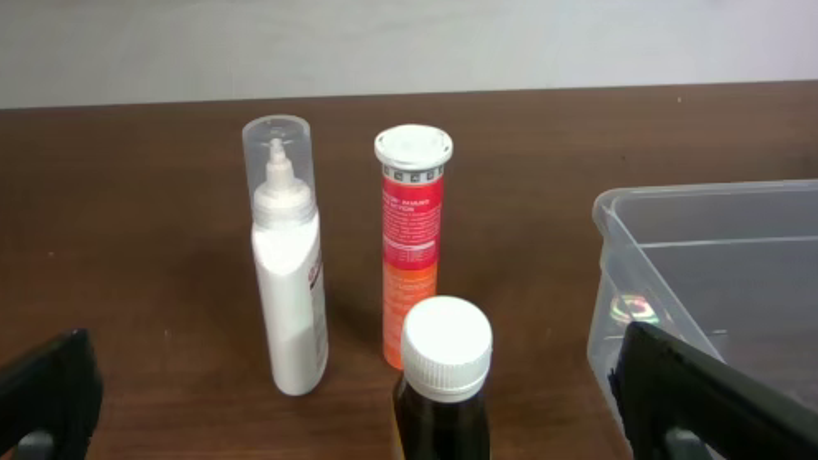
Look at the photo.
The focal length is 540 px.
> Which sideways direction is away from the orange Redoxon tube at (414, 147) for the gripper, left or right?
left
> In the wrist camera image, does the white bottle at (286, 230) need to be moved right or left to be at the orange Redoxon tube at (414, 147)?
right
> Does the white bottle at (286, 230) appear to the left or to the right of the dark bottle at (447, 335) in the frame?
left
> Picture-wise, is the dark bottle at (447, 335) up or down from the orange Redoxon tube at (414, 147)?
down
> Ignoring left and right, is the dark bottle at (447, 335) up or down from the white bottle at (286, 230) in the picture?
down
